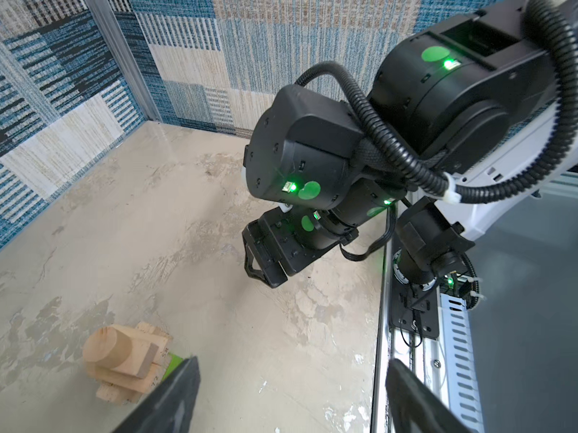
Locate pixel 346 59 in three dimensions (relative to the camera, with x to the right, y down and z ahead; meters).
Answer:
(0.118, -0.302, 0.487)

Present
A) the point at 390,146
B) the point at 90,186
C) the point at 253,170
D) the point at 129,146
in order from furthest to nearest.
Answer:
1. the point at 129,146
2. the point at 90,186
3. the point at 253,170
4. the point at 390,146

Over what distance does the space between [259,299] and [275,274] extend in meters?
0.175

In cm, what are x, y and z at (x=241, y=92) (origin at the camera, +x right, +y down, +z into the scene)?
(-12.5, -30.2, 62.6)

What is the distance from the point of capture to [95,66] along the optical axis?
1.960ft

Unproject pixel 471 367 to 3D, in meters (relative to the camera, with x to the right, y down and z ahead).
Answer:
(0.255, 0.197, 0.342)

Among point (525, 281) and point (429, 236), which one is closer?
point (429, 236)

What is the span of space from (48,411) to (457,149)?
1.749ft

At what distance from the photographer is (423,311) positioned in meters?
0.375

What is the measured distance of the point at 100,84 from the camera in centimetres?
61.9

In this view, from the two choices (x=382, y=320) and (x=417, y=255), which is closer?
(x=417, y=255)

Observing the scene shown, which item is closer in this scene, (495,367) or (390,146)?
(390,146)

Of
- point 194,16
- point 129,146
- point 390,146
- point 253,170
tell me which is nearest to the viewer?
point 390,146

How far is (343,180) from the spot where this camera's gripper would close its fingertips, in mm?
105

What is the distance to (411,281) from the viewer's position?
378mm

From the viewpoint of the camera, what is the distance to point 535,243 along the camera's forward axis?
44.4 centimetres

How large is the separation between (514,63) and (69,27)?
795mm

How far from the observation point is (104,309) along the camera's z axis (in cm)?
40.8

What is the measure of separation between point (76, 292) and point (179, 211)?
21.0 centimetres

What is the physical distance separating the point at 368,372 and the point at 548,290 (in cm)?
33.0

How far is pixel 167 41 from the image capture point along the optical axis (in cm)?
58.4

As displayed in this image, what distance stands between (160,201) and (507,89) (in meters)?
0.577

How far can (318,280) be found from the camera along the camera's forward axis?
424mm

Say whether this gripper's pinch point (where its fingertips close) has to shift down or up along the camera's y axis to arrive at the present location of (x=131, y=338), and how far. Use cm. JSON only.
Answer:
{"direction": "down", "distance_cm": 7.4}

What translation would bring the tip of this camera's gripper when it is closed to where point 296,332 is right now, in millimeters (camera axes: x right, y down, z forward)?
(11, 118, 282)

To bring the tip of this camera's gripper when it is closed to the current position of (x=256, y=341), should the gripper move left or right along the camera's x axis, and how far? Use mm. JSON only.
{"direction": "left", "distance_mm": 50}

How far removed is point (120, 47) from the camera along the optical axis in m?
0.621
